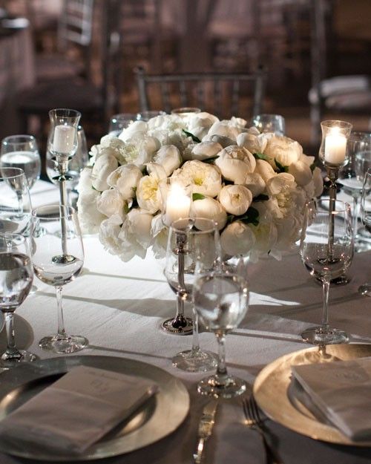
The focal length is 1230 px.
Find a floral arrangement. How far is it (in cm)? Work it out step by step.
Pixel: (214, 177)
Edge pixels: (80, 183), (320, 183)
Apparent size = 320 - 80 = 240 px
Actual size ≈ 38.2 cm
Distance = focal length × actual size / apparent size = 1230 × 38.2 / 240 = 195.8 cm
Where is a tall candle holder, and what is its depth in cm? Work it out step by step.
Pixel: (62, 157)
Edge pixels: (62, 108), (64, 263)
Apparent size = √((64 - 62)² + (263 - 108)²) = 155 px
Actual size ≈ 27.1 cm
Distance = focal length × actual size / apparent size = 1230 × 27.1 / 155 = 215.1 cm
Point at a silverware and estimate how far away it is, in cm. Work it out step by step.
Pixel: (205, 429)
Edge pixels: (196, 463), (213, 399)
Apparent size = √((213 - 196)² + (463 - 399)²) = 66 px
Actual size ≈ 8.7 cm
Distance = focal length × actual size / apparent size = 1230 × 8.7 / 66 = 162.1 cm
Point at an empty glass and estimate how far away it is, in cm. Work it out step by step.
Pixel: (269, 123)
Edge pixels: (251, 120), (284, 126)
Apparent size = √((284 - 251)² + (126 - 120)²) = 34 px
Actual size ≈ 6.9 cm
Distance = focal length × actual size / apparent size = 1230 × 6.9 / 34 = 249.6 cm
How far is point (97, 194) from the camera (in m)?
2.01
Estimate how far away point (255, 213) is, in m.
1.91
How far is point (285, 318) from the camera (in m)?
1.94
